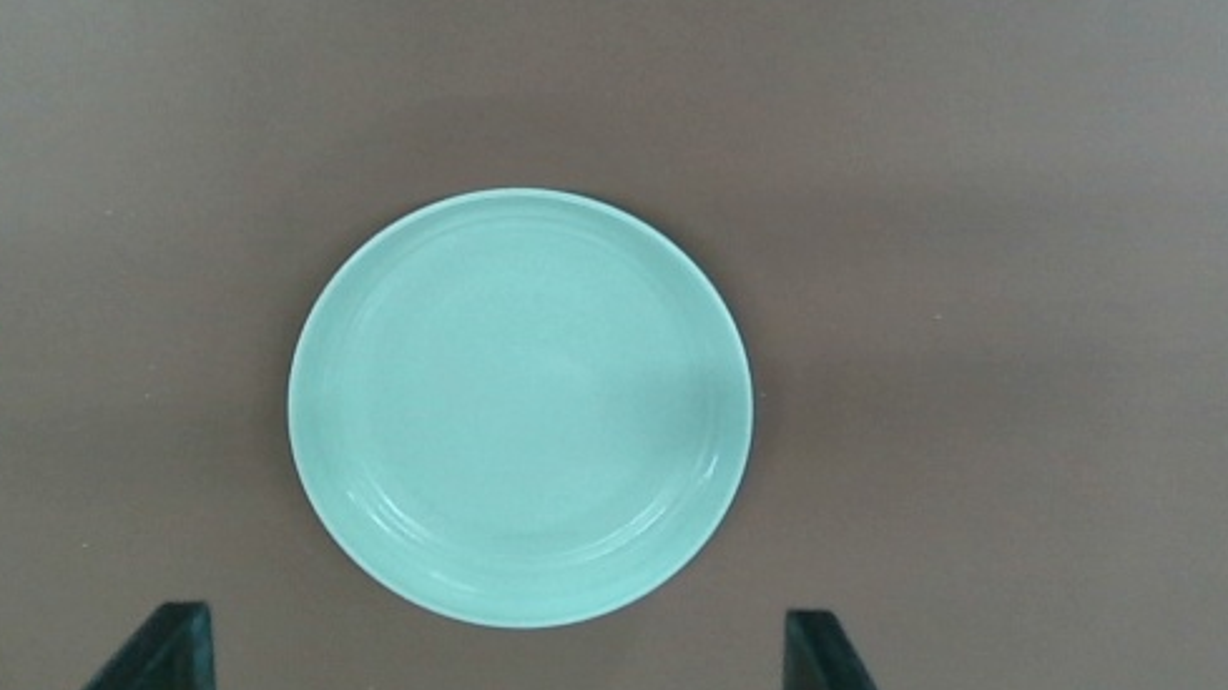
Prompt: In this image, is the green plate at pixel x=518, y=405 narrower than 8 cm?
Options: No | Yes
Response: No

